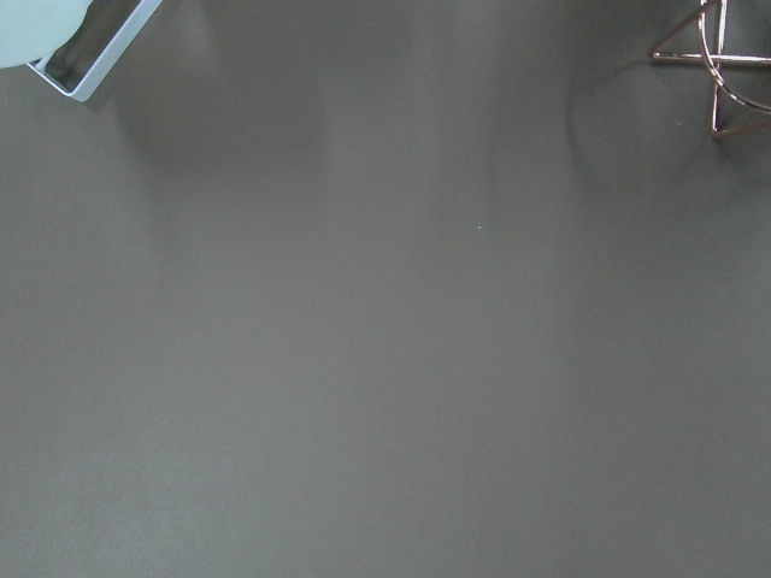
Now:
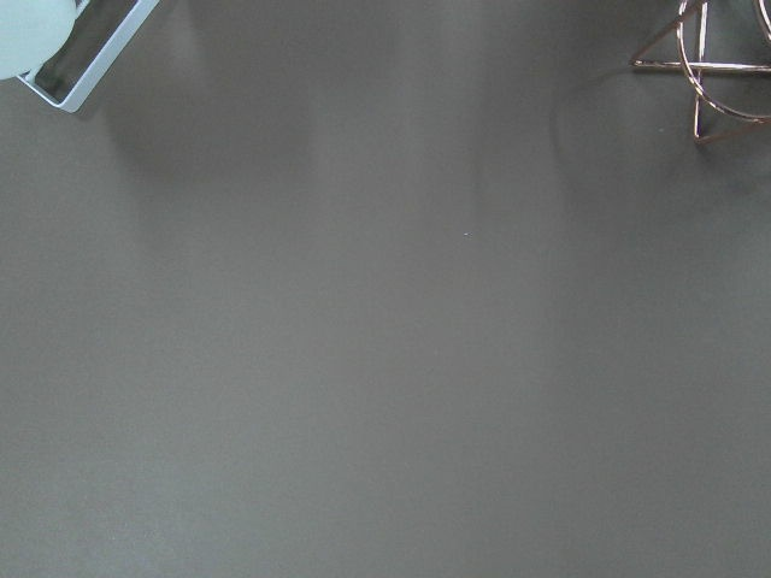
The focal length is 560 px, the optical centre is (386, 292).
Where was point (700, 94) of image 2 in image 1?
[720, 86]
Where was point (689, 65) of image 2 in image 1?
[710, 57]
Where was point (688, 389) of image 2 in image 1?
[702, 387]
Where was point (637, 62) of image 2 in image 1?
[656, 54]
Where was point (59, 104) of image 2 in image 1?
[70, 93]
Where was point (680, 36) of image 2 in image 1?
[701, 27]
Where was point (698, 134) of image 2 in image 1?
[716, 127]
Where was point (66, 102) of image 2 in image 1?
[77, 92]
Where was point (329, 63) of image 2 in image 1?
[342, 53]
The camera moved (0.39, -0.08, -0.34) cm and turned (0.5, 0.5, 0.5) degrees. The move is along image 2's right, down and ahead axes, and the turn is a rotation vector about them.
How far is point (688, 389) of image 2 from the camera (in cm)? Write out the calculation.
In image 1: (702, 387)
Lens distortion: small
Corrected for the turn = (702, 387) rotated by (-0.5, -0.5, -0.5) degrees = (697, 389)
Disparity in x = 697 - 688 = 9 px, too small to triangulate
Depth: about 34.8 cm
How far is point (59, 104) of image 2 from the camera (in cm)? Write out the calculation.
In image 1: (70, 93)
Lens distortion: small
Corrected for the turn = (70, 93) rotated by (-0.5, -0.5, -0.5) degrees = (63, 100)
Disparity in x = 63 - 59 = 4 px, too small to triangulate
Depth: about 32.1 cm
